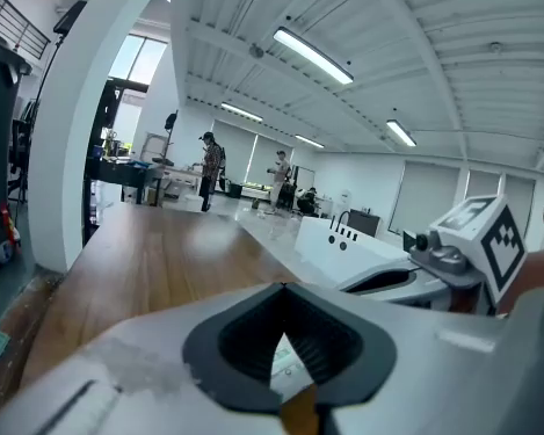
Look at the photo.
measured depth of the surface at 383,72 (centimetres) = 164.8
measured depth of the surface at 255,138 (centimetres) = 487.9
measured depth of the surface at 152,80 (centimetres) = 379.3
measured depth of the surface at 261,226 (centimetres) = 353.4
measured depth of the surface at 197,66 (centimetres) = 264.0
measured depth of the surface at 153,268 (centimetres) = 39.2
